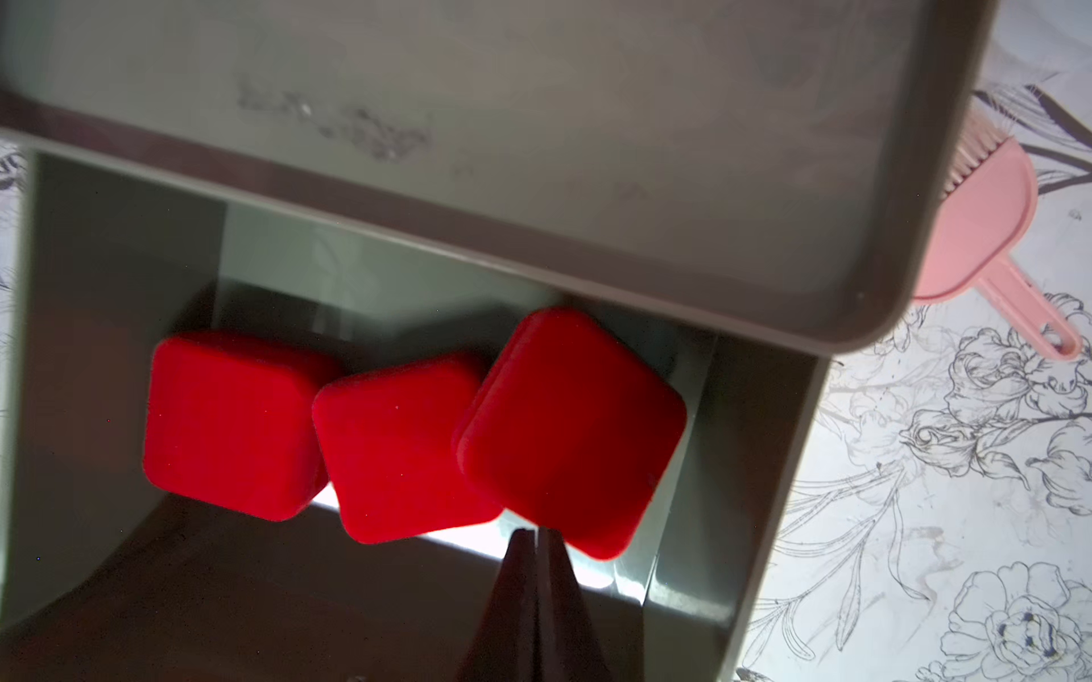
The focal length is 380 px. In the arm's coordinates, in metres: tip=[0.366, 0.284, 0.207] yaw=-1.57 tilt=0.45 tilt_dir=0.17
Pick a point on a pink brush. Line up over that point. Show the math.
Pink brush: at (987, 225)
Spot straight below the gripper: (544, 513)
Gap right in the image ≈ 0.287 m
Gap up in the image ≈ 0.120 m
Image right, in the arm's axes = (cos(yaw), sin(yaw)) = (cos(-1.57), sin(-1.57)) = (0.001, -1.000)
Image up, in the arm's axes = (-sin(yaw), cos(yaw)) = (1.000, 0.001)
Move = gap right × image right + gap up × image up = 0.287 × (0.001, -1.000) + 0.120 × (1.000, 0.001) = (0.120, -0.287) m
New position = tip + move = (0.366, 0.284) + (0.120, -0.287) = (0.486, -0.003) m
Length of the move = √(0.120² + (-0.287)²) = 0.311 m
Already lined up (within 0.02 m)? 0.311 ≥ 0.02, so no
